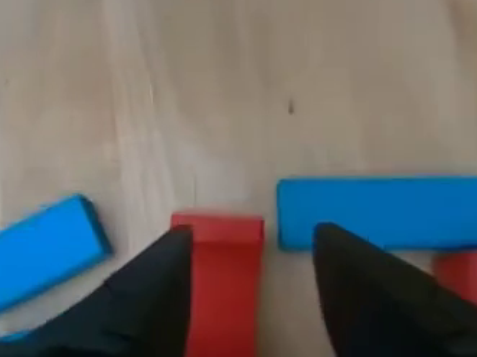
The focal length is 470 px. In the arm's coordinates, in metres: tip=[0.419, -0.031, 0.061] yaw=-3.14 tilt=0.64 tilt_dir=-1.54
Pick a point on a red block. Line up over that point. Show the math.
Red block: at (218, 304)
Going straight down, the gripper lands at: (245, 270)
Gap right in the picture ≈ -0.009 m
Gap up in the picture ≈ -0.011 m
Picture right, in the arm's axes = (cos(yaw), sin(yaw)) = (cos(-3.14), sin(-3.14)) = (-1.000, -0.002)
Picture up, in the arm's axes = (-sin(yaw), cos(yaw)) = (0.002, -1.000)
Move = gap right × picture right + gap up × picture up = -0.009 × (-1.000, -0.002) + (-0.011) × (0.002, -1.000) = (0.009, 0.011) m
New position = tip + move = (0.419, -0.031) + (0.009, 0.011) = (0.428, -0.020) m
Length of the move = √(0.009² + 0.011²) = 0.014 m
Lined up already (within 0.02 m)? 0.014 < 0.02, so yes
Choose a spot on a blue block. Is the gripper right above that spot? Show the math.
Blue block: at (389, 213)
Going straight down, the gripper lands at: (245, 270)
Gap right in the picture ≈ 0.050 m
Gap up in the picture ≈ 0.019 m
Picture right, in the arm's axes = (cos(yaw), sin(yaw)) = (cos(-3.14), sin(-3.14)) = (-1.000, -0.002)
Picture up, in the arm's axes = (-sin(yaw), cos(yaw)) = (0.002, -1.000)
Move = gap right × picture right + gap up × picture up = 0.050 × (-1.000, -0.002) + 0.019 × (0.002, -1.000) = (-0.050, -0.019) m
New position = tip + move = (0.419, -0.031) + (-0.050, -0.019) = (0.369, -0.050) m
Length of the move = √((-0.050)² + (-0.019)²) = 0.053 m
Lined up (within 0.02 m)? 0.053 ≥ 0.02, so no
